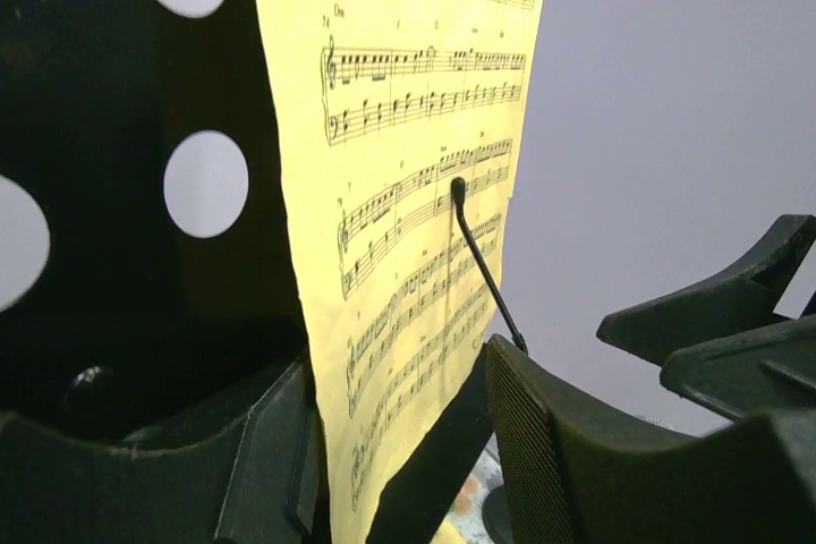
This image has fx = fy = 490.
sideways offset of the black mic @ (459, 180) from fingertips (centimeters)	right: 2.2
the black mic @ (459, 180) distance along gripper axis (centimeters)	8.8
